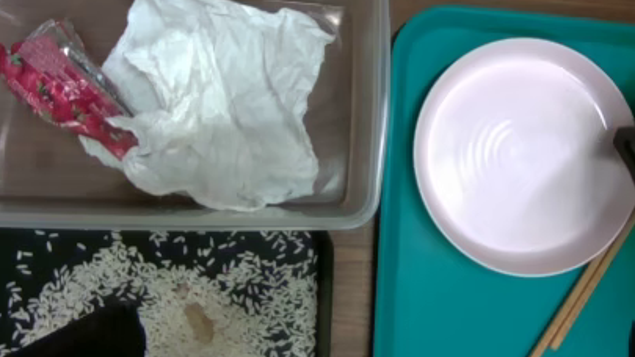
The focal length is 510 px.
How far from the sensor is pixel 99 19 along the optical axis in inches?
15.96

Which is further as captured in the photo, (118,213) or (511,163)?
(511,163)

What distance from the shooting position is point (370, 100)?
12.44 inches

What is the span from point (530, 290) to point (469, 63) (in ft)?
0.620

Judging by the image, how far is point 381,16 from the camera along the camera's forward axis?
304 millimetres

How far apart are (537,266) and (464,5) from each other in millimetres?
222

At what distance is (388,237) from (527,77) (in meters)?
0.173

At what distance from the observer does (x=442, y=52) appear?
0.404 meters

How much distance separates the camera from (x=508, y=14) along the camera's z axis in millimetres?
394

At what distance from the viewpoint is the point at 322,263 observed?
395 mm

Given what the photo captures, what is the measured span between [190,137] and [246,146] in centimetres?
4.0

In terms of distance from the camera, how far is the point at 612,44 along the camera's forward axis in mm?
405

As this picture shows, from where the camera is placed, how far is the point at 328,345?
389 mm

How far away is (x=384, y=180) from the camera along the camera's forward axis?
393 millimetres

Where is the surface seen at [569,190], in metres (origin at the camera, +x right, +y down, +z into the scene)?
(0.207, 0.010, 0.394)

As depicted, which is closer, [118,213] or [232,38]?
[118,213]

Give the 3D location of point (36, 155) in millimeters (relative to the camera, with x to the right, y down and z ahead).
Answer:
(-201, -17, 401)

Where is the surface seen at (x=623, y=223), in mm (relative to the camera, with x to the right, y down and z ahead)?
(245, 37, 379)

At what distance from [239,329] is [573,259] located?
26.1 centimetres

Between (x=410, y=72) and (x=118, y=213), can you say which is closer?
(x=118, y=213)

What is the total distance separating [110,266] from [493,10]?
353mm
